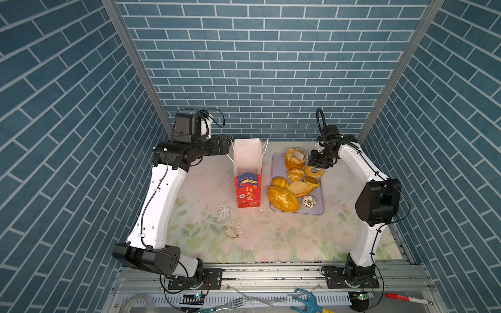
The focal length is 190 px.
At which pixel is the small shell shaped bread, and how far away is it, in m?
(294, 174), 1.034 m
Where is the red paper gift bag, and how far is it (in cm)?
(248, 151), 93.0 cm
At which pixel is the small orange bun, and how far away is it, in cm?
(311, 180), 98.7 cm
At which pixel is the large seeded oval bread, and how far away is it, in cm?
(280, 197), 90.7 cm
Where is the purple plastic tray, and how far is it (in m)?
(279, 168), 1.112 m
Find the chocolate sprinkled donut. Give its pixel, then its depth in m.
(308, 201), 0.950 m
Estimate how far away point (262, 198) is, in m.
0.976
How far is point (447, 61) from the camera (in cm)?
68.8
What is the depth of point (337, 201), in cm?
97.9
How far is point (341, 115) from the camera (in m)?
1.127
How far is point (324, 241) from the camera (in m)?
0.851
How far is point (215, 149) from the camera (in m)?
0.624
